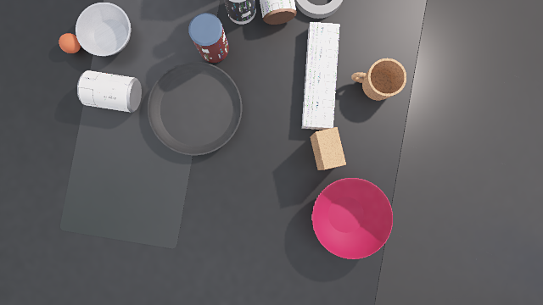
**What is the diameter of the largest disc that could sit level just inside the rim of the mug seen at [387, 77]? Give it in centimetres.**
7.0 cm.

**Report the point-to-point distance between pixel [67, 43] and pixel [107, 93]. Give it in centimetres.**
15.8 cm.

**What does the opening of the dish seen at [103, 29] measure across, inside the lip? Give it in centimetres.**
11.1 cm.

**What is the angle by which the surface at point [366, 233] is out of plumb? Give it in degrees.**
49 degrees.

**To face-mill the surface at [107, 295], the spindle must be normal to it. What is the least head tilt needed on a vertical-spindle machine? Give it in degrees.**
0 degrees.

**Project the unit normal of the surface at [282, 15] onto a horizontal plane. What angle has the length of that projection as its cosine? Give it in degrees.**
1 degree.

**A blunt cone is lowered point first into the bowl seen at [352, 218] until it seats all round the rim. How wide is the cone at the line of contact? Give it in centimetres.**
16.2 cm.

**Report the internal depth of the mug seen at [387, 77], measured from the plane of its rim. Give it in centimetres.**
6.9 cm.

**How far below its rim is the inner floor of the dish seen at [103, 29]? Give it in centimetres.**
3.8 cm.

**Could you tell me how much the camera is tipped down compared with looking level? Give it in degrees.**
87 degrees.

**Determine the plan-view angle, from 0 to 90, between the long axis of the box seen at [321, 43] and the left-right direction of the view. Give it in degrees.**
86 degrees.

